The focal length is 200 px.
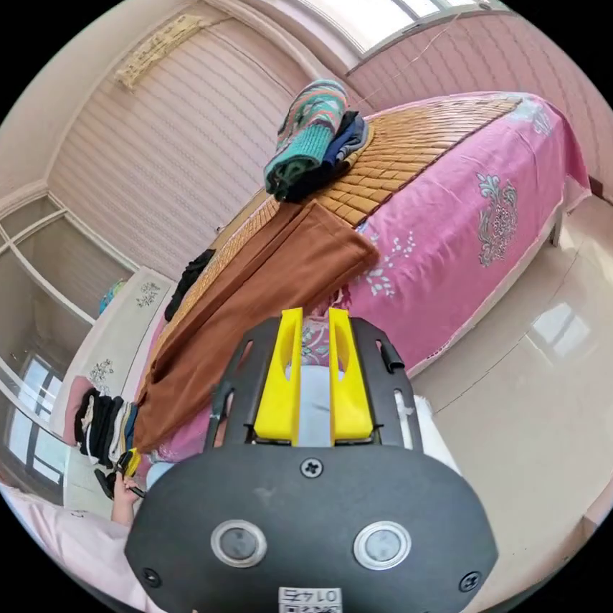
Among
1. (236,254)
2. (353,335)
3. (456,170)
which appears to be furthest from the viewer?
(236,254)

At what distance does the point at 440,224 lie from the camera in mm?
192

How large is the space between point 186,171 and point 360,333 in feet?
7.609

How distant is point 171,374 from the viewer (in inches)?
19.17

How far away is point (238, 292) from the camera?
1.398 ft

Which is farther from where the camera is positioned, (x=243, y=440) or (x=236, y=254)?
(x=236, y=254)

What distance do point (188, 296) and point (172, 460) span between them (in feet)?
3.007

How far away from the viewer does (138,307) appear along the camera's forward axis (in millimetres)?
1538

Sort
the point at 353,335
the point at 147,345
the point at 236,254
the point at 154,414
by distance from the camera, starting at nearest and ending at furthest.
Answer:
the point at 353,335
the point at 154,414
the point at 236,254
the point at 147,345

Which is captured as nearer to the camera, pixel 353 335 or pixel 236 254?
pixel 353 335

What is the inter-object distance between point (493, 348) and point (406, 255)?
51.4cm

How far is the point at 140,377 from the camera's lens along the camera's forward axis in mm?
1137

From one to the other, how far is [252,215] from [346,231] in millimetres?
996

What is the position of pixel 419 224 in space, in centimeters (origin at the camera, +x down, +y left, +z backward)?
(-9.6, -13.0, -20.1)

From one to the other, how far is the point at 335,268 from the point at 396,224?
9.0 centimetres

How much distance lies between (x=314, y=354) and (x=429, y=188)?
256mm

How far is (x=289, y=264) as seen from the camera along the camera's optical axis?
322mm

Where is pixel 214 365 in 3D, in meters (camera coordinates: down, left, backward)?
(0.105, 0.167, -0.336)

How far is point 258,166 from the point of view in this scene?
1702mm

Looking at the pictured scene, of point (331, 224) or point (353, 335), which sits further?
point (331, 224)

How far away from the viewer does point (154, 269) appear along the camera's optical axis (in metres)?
1.987

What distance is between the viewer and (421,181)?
212 millimetres

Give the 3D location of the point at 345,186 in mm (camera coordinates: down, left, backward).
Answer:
(-245, -77, -368)
